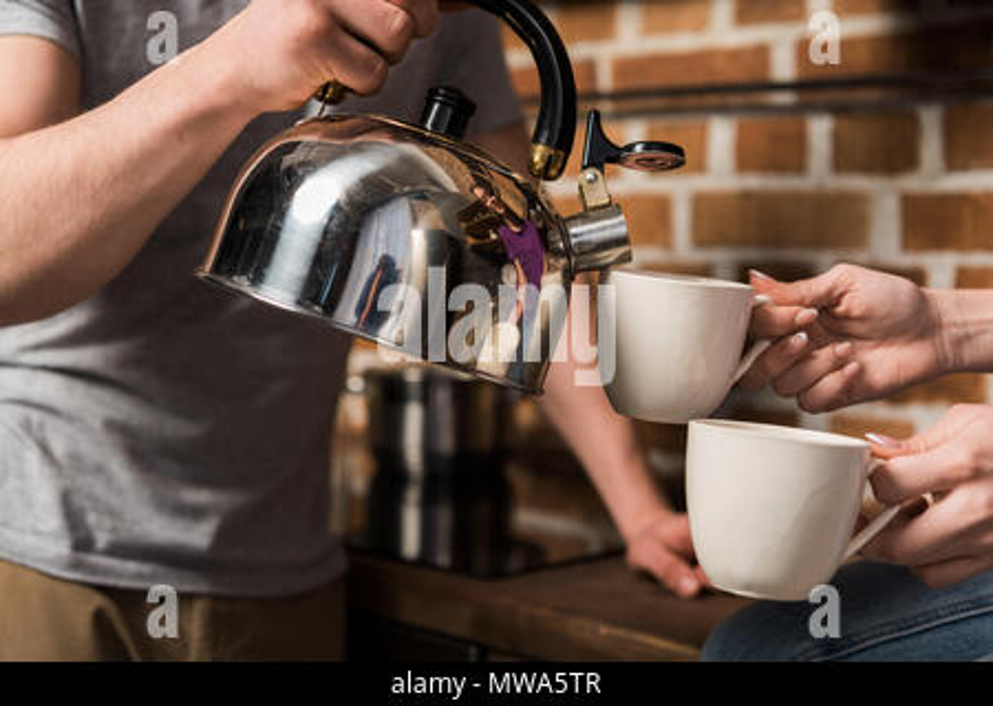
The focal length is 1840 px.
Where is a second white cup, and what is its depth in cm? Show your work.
Location: (674, 343)
Edge pixels: (601, 360), (766, 301)
Apparent size = sqrt((766 - 601)**2 + (360 - 301)**2) = 175 px
Actual size ~ 9.5 cm
Distance from the camera = focal length * actual size / apparent size = 1840 * 9.5 / 175 = 99.9 cm
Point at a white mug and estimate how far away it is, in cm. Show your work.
Location: (775, 506)
Edge pixels: (687, 482), (879, 530)
Apparent size = sqrt((879 - 687)**2 + (530 - 482)**2) = 198 px
Actual size ~ 10.3 cm
Distance from the camera = focal length * actual size / apparent size = 1840 * 10.3 / 198 = 95.7 cm
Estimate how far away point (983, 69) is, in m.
1.34
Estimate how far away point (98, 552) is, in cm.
124.8
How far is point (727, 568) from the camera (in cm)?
97.4
